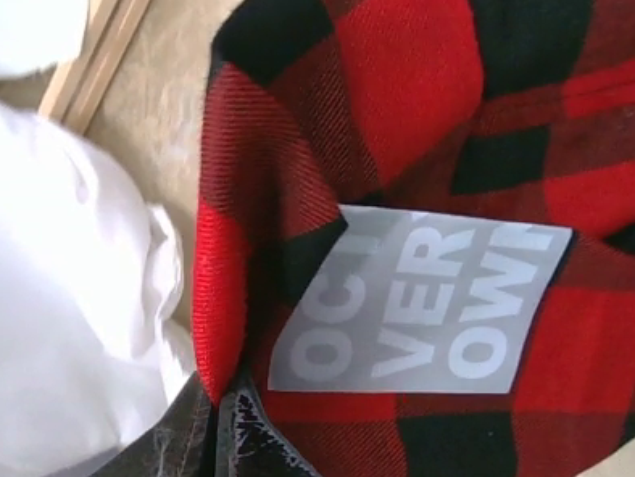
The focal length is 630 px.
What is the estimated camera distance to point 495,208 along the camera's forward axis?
200 millimetres

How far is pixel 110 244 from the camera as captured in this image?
0.401 metres

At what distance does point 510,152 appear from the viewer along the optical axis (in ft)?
0.649

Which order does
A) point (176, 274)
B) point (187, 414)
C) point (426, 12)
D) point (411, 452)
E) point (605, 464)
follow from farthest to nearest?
1. point (176, 274)
2. point (605, 464)
3. point (411, 452)
4. point (426, 12)
5. point (187, 414)

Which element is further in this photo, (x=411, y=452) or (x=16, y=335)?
(x=16, y=335)

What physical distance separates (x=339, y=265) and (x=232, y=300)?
1.62 inches

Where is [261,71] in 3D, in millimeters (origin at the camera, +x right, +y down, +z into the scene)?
(-12, -34, 131)

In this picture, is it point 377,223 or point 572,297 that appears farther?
point 572,297

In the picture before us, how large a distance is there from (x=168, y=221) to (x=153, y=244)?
20mm

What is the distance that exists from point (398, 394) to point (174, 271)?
0.254 m

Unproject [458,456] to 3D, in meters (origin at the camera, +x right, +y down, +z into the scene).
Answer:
(0.041, 0.065, 0.186)

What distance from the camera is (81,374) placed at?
45.9 centimetres

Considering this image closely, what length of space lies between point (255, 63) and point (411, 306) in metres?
0.078

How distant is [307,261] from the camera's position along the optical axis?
141 millimetres

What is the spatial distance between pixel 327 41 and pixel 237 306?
6.2cm

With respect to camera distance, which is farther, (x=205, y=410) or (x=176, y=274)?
(x=176, y=274)

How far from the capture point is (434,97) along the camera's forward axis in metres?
0.163

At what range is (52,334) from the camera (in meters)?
0.451

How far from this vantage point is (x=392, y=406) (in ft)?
0.572

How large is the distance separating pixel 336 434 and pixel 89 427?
0.345m

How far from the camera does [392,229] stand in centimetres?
15.9

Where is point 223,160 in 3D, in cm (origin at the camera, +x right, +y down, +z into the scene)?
(-1.8, -1.5, 11.8)

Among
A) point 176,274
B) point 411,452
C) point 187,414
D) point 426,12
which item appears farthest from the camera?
point 176,274
